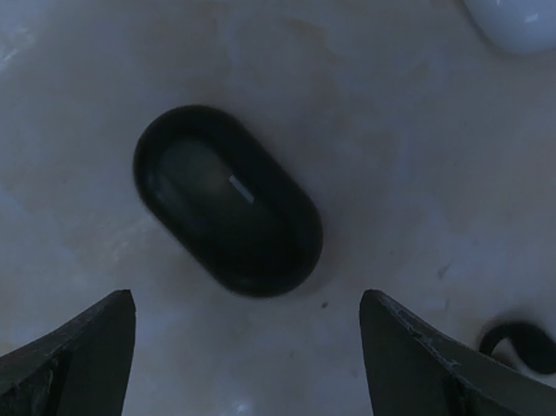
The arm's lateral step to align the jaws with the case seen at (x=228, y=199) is 0.5 cm left.
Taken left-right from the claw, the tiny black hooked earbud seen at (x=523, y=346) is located 8.9 cm right.
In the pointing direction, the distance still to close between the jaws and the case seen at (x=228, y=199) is 2.6 cm.
